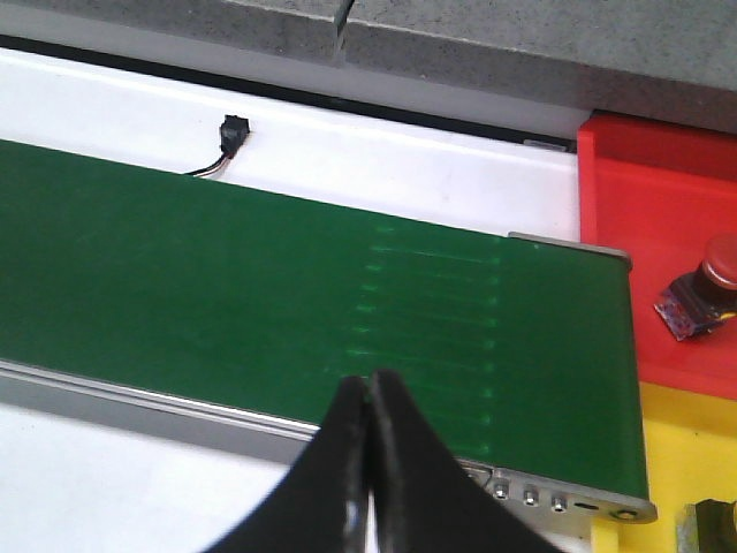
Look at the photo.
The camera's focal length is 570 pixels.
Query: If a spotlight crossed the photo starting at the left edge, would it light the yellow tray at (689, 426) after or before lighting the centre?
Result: after
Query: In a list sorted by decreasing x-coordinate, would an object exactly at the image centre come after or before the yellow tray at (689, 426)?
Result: after
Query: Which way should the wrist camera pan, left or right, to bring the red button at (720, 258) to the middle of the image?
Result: right
